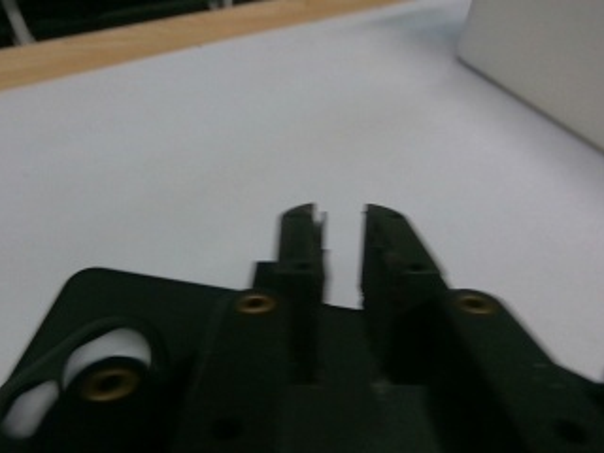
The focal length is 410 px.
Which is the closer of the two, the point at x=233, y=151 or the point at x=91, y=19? point at x=233, y=151
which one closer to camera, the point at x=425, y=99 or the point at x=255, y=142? point at x=255, y=142
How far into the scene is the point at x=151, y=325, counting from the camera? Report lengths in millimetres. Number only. 159
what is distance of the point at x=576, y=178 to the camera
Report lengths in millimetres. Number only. 266
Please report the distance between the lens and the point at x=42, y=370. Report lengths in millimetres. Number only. 144
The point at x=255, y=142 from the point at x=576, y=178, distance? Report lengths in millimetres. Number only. 210
